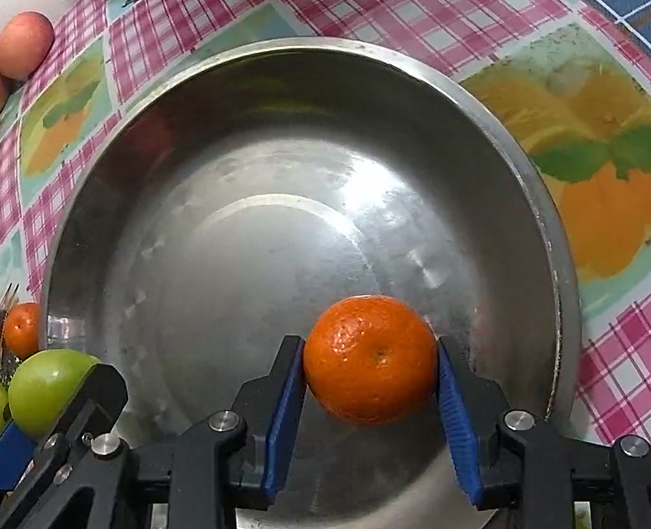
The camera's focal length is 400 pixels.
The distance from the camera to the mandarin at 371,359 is 10 centimeters.
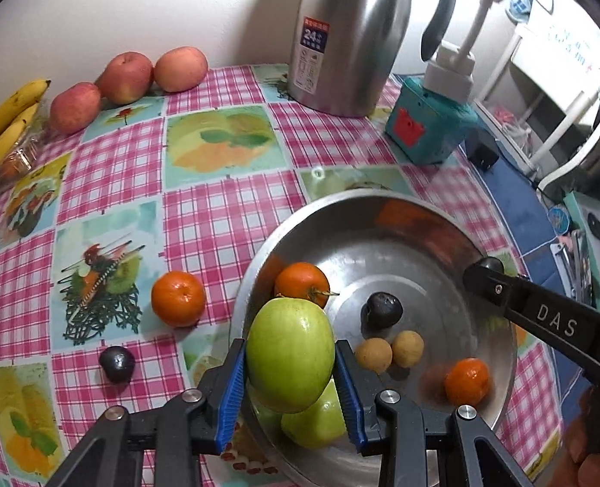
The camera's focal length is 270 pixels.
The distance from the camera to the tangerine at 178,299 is 14 centimeters.
